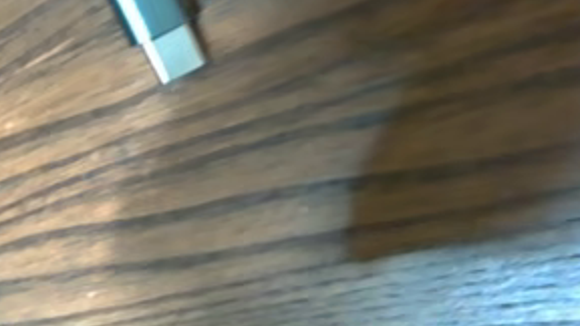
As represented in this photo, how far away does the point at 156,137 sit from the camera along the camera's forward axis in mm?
113

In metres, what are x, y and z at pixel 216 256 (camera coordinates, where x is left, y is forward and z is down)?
(0.014, 0.120, 0.017)

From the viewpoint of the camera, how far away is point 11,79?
0.116 meters

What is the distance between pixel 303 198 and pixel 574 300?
0.042m

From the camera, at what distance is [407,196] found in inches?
4.16

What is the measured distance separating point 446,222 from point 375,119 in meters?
0.019

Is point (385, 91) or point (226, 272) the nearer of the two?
point (385, 91)

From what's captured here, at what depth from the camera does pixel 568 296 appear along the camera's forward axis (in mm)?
106

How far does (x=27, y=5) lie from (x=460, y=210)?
3.12 inches

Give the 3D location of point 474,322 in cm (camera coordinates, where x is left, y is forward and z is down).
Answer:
(-2.9, 11.2, 2.5)

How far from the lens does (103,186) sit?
0.121 metres

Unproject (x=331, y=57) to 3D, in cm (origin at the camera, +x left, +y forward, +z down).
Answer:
(-0.6, 9.9, -1.6)

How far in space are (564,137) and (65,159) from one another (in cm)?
8.3

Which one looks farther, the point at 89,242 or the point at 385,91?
the point at 89,242

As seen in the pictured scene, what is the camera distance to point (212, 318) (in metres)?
0.127

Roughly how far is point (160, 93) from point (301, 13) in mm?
28

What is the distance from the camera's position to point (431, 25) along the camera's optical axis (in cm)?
9.4

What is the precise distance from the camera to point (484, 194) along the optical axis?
0.102m

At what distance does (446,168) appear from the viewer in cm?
10.2

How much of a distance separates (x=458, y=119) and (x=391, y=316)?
0.037m
